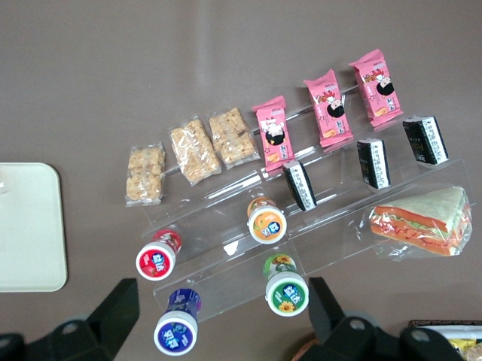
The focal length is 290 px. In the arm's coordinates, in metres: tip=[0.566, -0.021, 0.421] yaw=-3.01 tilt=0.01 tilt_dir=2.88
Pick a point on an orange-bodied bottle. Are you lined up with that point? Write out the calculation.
Orange-bodied bottle: pixel (266, 219)
Where the gripper would land: (238, 179)
Offset right in the picture ≈ 0.041 m
Offset up in the picture ≈ -0.038 m
Picture right, in the arm's axes = (cos(yaw), sin(yaw)) = (cos(-3.01), sin(-3.01)) = (-0.991, -0.131)
Picture up, in the arm's axes = (-sin(yaw), cos(yaw)) = (0.131, -0.991)
Move = offset right × picture right + offset up × picture up = 0.041 × (-0.991, -0.131) + (-0.038) × (0.131, -0.991) = (-0.046, 0.032) m
Target = tip + move = (0.566, -0.021) + (-0.046, 0.032) = (0.520, 0.011) m
Distance to move = √((-0.046)² + 0.032²) = 0.056 m
Lined up (within 0.02 m)? 0.056 ≥ 0.02, so no
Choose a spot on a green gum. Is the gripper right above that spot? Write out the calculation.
Green gum: pixel (285, 289)
Where the gripper would land: (238, 179)
Offset right in the picture ≈ 0.061 m
Offset up in the picture ≈ -0.114 m
Picture right, in the arm's axes = (cos(yaw), sin(yaw)) = (cos(-3.01), sin(-3.01)) = (-0.991, -0.131)
Picture up, in the arm's axes = (-sin(yaw), cos(yaw)) = (0.131, -0.991)
Move = offset right × picture right + offset up × picture up = 0.061 × (-0.991, -0.131) + (-0.114) × (0.131, -0.991) = (-0.075, 0.105) m
Target = tip + move = (0.566, -0.021) + (-0.075, 0.105) = (0.491, 0.084) m
Distance to move = √((-0.075)² + 0.105²) = 0.129 m
Lined up (within 0.02 m)? 0.129 ≥ 0.02, so no
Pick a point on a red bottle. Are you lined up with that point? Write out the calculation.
Red bottle: pixel (158, 258)
Where the gripper would land: (238, 179)
Offset right in the picture ≈ -0.117 m
Offset up in the picture ≈ -0.091 m
Picture right, in the arm's axes = (cos(yaw), sin(yaw)) = (cos(-3.01), sin(-3.01)) = (-0.991, -0.131)
Picture up, in the arm's axes = (-sin(yaw), cos(yaw)) = (0.131, -0.991)
Move = offset right × picture right + offset up × picture up = -0.117 × (-0.991, -0.131) + (-0.091) × (0.131, -0.991) = (0.104, 0.106) m
Target = tip + move = (0.566, -0.021) + (0.104, 0.106) = (0.670, 0.085) m
Distance to move = √(0.104² + 0.106²) = 0.148 m
Lined up (within 0.02 m)? 0.148 ≥ 0.02, so no
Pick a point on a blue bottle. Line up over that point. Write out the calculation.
Blue bottle: pixel (177, 321)
Where the gripper would land: (238, 179)
Offset right in the picture ≈ -0.080 m
Offset up in the picture ≈ -0.153 m
Picture right, in the arm's axes = (cos(yaw), sin(yaw)) = (cos(-3.01), sin(-3.01)) = (-0.991, -0.131)
Picture up, in the arm's axes = (-sin(yaw), cos(yaw)) = (0.131, -0.991)
Move = offset right × picture right + offset up × picture up = -0.080 × (-0.991, -0.131) + (-0.153) × (0.131, -0.991) = (0.059, 0.162) m
Target = tip + move = (0.566, -0.021) + (0.059, 0.162) = (0.625, 0.141) m
Distance to move = √(0.059² + 0.162²) = 0.172 m
Lined up before moving (within 0.02 m)? 0.172 ≥ 0.02, so no
